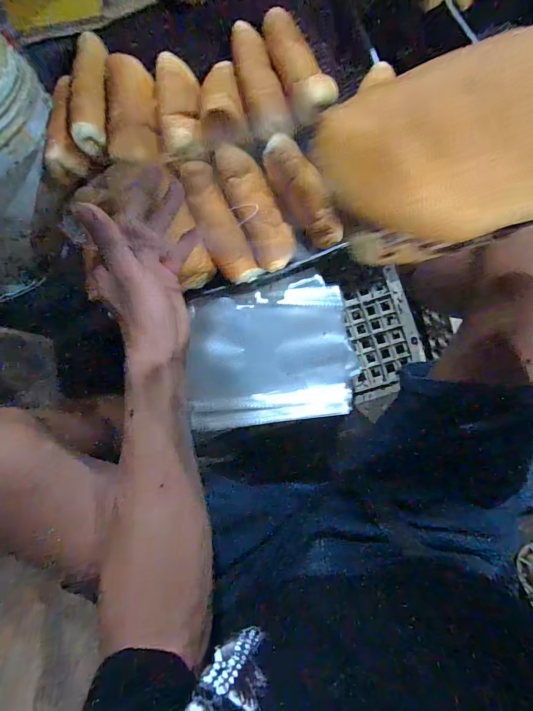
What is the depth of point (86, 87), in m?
0.399
